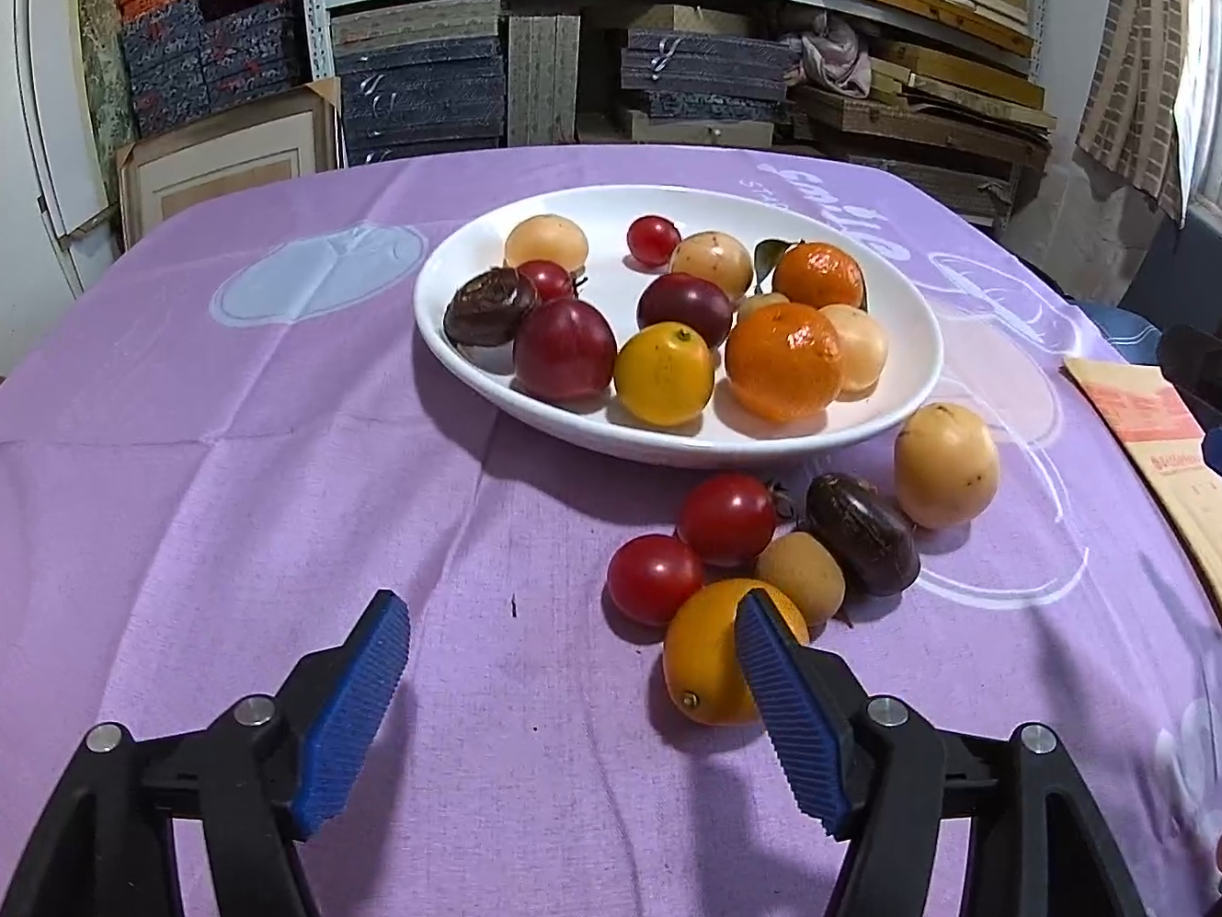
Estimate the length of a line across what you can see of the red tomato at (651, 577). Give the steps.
True size ≈ 2.6 cm
Opposite edges: (620, 610), (684, 543)
Size in pixels = sqrt((684 - 620)^2 + (610 - 543)^2) = 93 px
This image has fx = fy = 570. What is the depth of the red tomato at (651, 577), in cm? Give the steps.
Distance = focal length * true size / size in pixels = 570 * 2.6 / 93 = 15.9 cm
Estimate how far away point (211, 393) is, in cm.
25.8
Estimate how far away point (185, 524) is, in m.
0.191
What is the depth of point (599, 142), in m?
1.196
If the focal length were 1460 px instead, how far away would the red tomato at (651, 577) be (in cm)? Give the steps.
Distance = focal length * true size / size in pixels = 1460 * 2.6 / 93 = 40.8 cm
